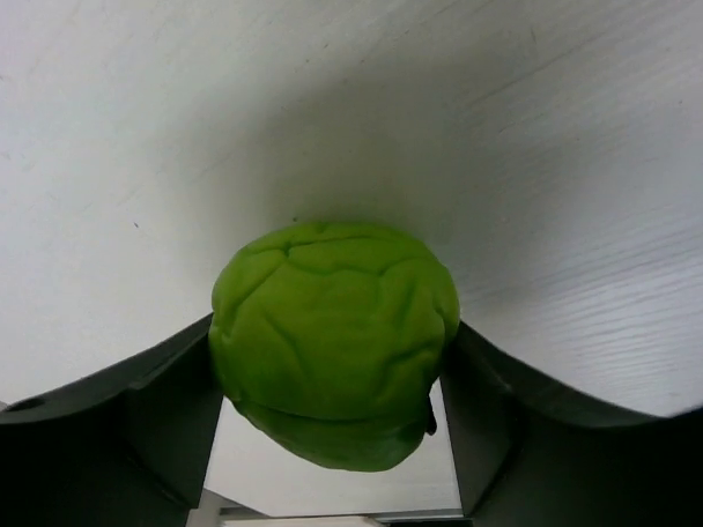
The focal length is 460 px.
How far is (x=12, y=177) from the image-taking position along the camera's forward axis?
147mm

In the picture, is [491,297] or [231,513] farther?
[231,513]

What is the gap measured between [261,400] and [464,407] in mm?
49

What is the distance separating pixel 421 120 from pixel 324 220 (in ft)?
0.15

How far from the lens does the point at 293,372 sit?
10.3 cm

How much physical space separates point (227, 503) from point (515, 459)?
0.51 m

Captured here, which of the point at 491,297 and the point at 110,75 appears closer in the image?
the point at 110,75

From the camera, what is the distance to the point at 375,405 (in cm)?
10.2

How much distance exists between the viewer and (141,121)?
12.4cm

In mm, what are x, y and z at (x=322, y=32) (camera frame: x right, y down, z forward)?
(-7, -51, 101)

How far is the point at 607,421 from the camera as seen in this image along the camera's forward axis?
0.204ft

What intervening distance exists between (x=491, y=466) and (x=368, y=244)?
57mm

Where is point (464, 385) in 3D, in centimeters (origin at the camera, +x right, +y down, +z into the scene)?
(2.8, 3.0, 11.2)

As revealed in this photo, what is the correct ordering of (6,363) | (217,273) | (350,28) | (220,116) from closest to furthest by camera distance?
1. (350,28)
2. (220,116)
3. (217,273)
4. (6,363)

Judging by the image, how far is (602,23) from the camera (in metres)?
0.09

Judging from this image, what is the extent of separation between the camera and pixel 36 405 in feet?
0.24

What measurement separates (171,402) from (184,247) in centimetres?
7.4

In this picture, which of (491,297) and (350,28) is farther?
(491,297)

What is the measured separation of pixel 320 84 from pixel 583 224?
3.28 inches

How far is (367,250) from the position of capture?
113 mm

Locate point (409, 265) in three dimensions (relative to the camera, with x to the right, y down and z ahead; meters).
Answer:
(0.014, 0.000, 0.112)

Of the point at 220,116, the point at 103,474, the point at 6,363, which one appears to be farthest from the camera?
the point at 6,363

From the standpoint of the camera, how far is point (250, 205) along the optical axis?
0.14 m
